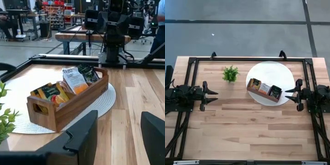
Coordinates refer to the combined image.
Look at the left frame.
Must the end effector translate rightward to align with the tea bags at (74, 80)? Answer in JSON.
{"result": false}
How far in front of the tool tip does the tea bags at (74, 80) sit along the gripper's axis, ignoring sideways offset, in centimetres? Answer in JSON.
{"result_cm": 30.1}
